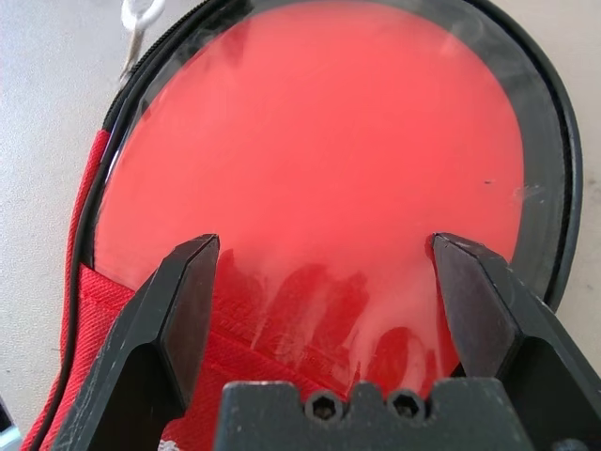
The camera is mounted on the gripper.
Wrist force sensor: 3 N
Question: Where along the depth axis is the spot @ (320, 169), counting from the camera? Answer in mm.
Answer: 136 mm

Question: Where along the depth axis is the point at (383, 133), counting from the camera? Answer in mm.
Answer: 136 mm

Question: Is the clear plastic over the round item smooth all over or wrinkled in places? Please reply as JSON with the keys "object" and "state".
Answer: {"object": "clear plastic", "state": "wrinkled in places"}

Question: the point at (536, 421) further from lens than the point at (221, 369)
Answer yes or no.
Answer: no

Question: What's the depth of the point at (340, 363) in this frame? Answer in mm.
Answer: 119 mm

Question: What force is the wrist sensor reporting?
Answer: The wrist sensor is reporting a force of 3 N.

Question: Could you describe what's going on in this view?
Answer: Two dark gripper fingers reach in from the bottom of the view over a round item with a black rim. Red material shows through its clear, shiny plastic, and red woven fabric runs along its lower left side. It all rests on a pale, plain surface, with a small white loop near the top left.

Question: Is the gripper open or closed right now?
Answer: It is open.

